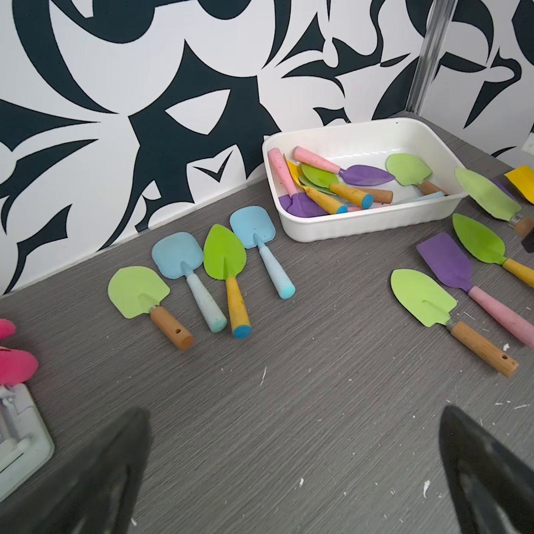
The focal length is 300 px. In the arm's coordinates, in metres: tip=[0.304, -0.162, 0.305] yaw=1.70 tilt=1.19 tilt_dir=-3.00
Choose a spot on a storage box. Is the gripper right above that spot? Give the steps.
Storage box: at (360, 221)
Going straight down, the gripper lands at: (294, 504)
Gap right in the picture ≈ 0.114 m
Gap up in the picture ≈ 0.338 m
Picture right, in the arm's axes = (cos(yaw), sin(yaw)) = (cos(1.70), sin(1.70)) = (-0.129, 0.992)
Picture up, in the arm's axes = (-sin(yaw), cos(yaw)) = (-0.992, -0.129)
Move = gap right × picture right + gap up × picture up = 0.114 × (-0.129, 0.992) + 0.338 × (-0.992, -0.129) = (-0.350, 0.069) m
New position = tip + move = (0.304, -0.162) + (-0.350, 0.069) = (-0.046, -0.093) m
Distance to move = √((-0.350)² + 0.069²) = 0.357 m
Lined up (within 0.02 m)? 0.357 ≥ 0.02, so no
